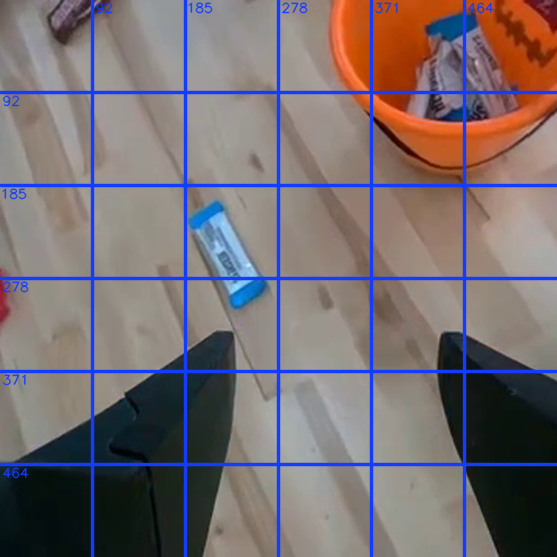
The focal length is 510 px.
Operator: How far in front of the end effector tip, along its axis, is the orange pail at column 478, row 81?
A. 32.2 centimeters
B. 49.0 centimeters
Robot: A
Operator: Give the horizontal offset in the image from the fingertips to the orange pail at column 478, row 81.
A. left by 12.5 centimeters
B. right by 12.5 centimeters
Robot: B
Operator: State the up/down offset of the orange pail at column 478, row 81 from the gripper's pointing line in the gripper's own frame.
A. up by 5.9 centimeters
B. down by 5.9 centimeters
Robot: A
